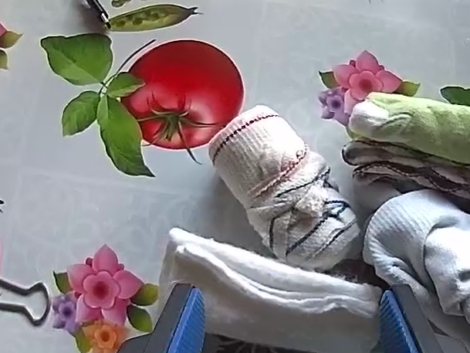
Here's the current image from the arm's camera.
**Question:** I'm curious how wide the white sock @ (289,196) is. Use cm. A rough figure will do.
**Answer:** About 4 centimeters across.

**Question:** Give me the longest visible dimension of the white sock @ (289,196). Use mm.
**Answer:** Best guess, 81 millimeters.

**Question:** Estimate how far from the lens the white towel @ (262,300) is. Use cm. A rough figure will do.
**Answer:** The white towel @ (262,300) sits about 20 centimeters away.

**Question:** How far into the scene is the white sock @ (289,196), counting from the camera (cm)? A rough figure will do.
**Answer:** 21 centimeters, roughly.

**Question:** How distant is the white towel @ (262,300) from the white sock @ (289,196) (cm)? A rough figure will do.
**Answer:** ~5 centimeters

